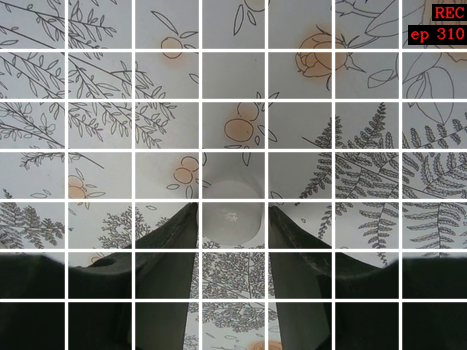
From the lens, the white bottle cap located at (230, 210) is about 5.3 inches away.
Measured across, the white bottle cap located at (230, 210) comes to 1.2 inches.
